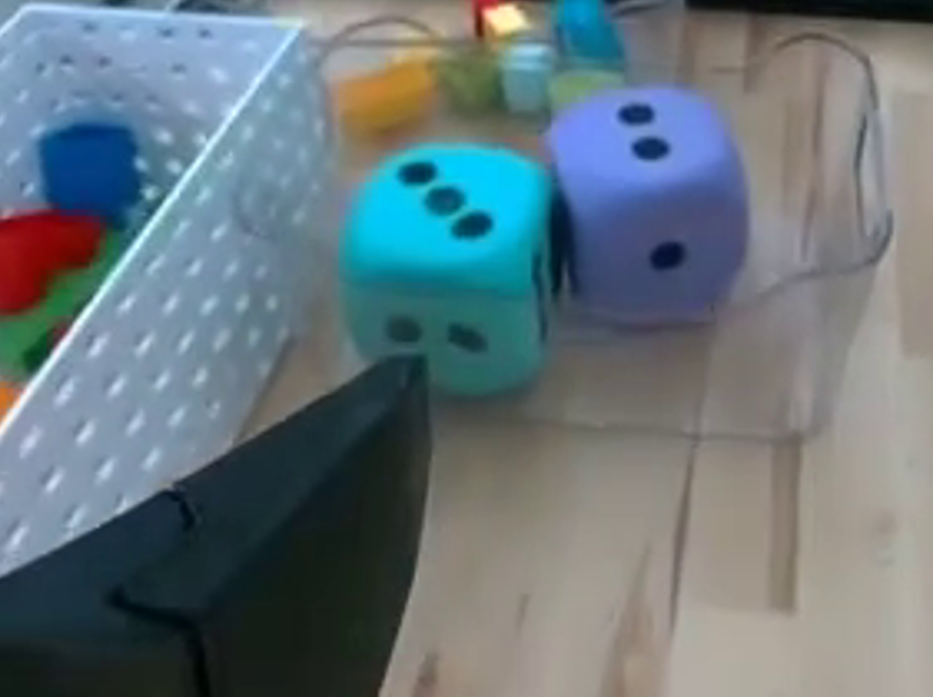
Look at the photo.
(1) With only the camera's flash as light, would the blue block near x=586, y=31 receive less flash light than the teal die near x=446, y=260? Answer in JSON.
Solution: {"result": "yes"}
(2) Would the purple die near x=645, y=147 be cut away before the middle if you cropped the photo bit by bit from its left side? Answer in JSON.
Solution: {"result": "no"}
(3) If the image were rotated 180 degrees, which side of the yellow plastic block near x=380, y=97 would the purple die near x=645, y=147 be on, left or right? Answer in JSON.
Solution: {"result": "left"}
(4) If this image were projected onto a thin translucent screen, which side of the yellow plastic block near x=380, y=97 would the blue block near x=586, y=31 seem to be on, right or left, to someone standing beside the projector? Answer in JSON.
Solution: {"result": "right"}
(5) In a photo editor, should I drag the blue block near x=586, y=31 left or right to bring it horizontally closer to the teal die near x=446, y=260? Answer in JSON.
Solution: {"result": "left"}
